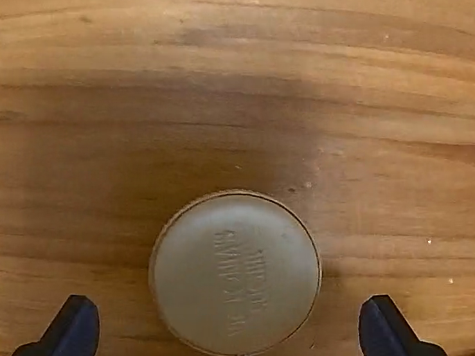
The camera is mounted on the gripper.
Tell me the width of the round beige tin at column 233, row 271 in the real world. Answer in a sentence.
=> The estimated width of the round beige tin at column 233, row 271 is 2 inches.
What distance separates the wooden table at column 154, row 18 from the camera? Answer in a sentence.
=> From the viewpoint of this photo, the wooden table at column 154, row 18 is 5 inches away.
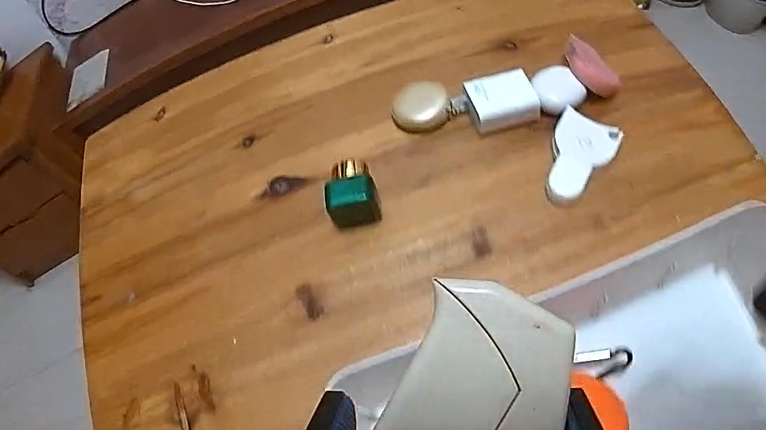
What distance separates the white rounded case at column 559, row 84 from the camera? Answer in a sentence.
=> From the viewpoint of this photo, the white rounded case at column 559, row 84 is 16 inches away.
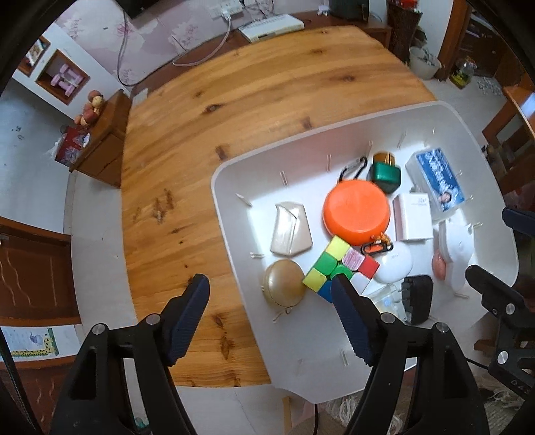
What distance separates the white tray at column 234, row 214 from the camera? Answer in a sentence.
=> From the viewpoint of this photo, the white tray at column 234, row 214 is 8 inches away.
